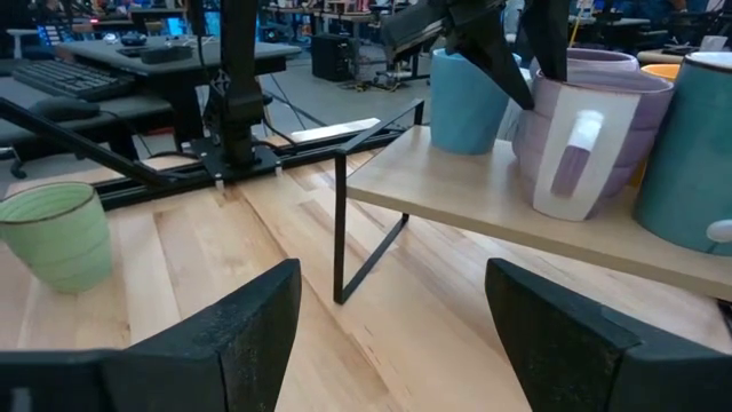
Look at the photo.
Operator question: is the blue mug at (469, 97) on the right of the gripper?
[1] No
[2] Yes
2
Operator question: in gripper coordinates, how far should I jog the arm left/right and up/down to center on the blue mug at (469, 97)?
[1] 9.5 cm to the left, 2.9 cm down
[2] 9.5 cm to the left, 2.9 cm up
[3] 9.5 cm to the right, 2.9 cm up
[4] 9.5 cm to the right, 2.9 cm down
3
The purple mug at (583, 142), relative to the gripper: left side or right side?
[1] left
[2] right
2
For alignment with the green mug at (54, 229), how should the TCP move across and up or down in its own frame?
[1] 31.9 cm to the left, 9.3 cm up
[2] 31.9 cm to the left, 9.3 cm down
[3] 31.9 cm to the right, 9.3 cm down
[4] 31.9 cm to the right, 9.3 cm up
2
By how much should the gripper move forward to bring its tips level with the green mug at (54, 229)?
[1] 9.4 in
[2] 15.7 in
1
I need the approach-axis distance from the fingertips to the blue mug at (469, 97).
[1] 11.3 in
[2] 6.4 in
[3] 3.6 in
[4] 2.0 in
1
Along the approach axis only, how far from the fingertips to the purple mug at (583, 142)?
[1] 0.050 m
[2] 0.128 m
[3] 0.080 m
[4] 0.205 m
2
